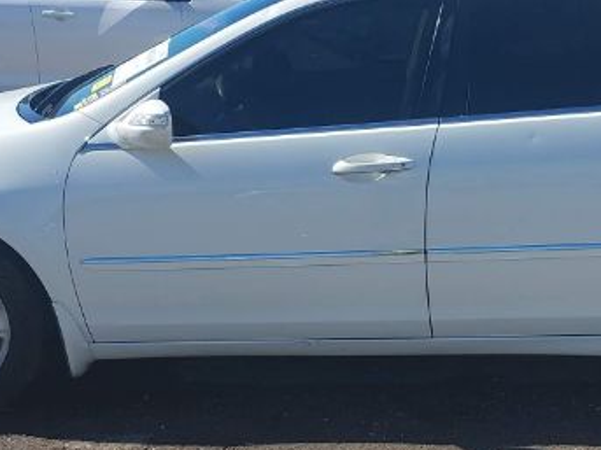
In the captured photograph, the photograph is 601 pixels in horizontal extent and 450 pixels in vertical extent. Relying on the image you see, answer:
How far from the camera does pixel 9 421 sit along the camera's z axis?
452 cm

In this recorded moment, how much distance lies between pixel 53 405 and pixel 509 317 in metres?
1.79

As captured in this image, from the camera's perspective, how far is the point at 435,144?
4165 mm

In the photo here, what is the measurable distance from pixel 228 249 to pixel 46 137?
0.79m

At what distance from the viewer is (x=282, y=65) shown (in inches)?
172

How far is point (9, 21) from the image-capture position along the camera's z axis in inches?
393

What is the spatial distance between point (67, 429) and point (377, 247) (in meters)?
1.33

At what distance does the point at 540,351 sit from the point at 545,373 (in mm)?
486

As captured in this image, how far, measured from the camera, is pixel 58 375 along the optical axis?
4.87 meters

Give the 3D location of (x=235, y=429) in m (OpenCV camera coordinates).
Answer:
(-0.24, 0.75, 4.37)

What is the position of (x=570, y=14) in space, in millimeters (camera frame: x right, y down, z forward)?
(974, -758, 4320)

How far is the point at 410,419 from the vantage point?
4.39 metres

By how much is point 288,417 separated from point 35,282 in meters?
1.05

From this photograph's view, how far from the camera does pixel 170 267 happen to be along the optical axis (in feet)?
14.1

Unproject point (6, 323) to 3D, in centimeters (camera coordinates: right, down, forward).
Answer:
(-107, 36, 443)

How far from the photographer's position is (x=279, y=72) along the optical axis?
14.3 ft

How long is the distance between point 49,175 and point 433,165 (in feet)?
4.46

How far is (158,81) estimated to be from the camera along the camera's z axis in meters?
4.39

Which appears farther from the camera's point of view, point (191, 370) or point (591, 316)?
point (191, 370)
